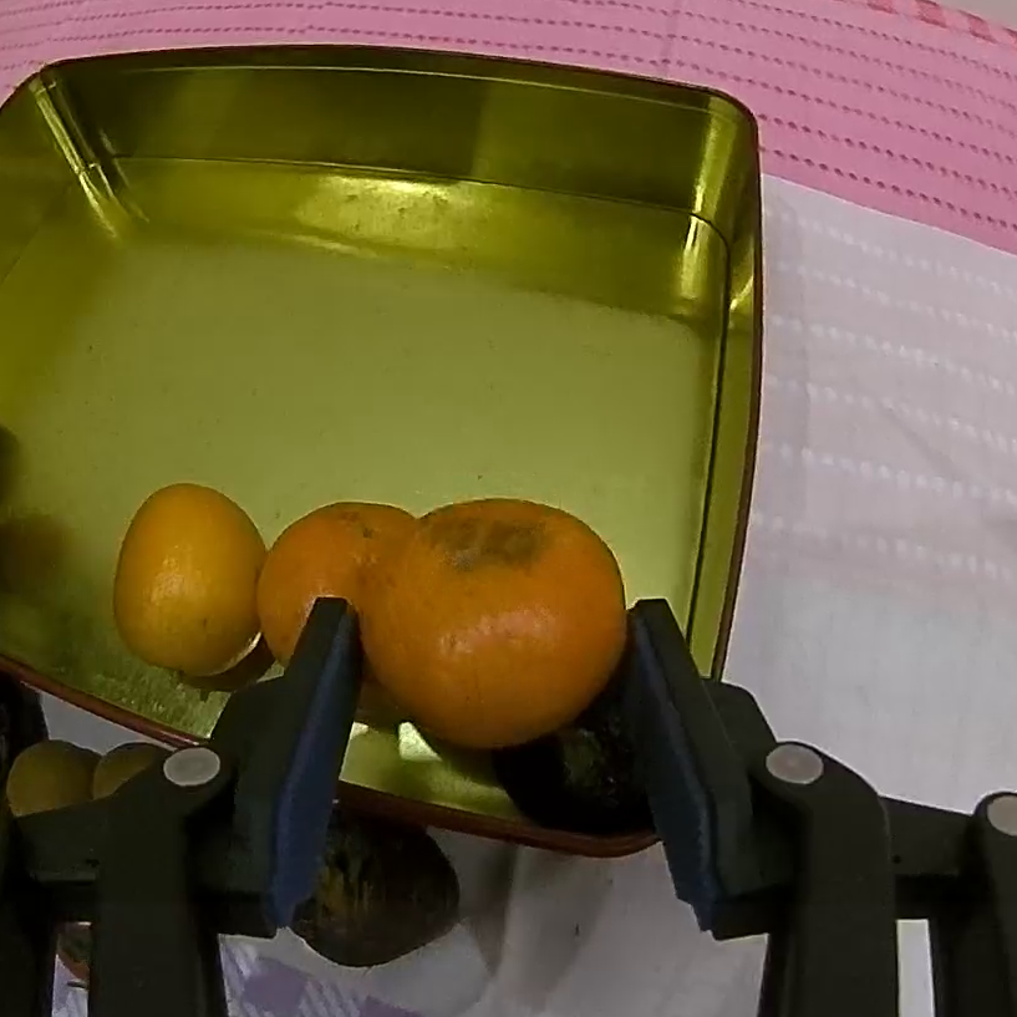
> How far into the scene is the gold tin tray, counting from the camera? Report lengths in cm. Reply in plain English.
That's 22.0 cm.
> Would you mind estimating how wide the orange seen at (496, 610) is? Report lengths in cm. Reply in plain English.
3.6 cm, roughly.
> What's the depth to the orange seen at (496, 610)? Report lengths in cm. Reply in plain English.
The depth is 9.8 cm.
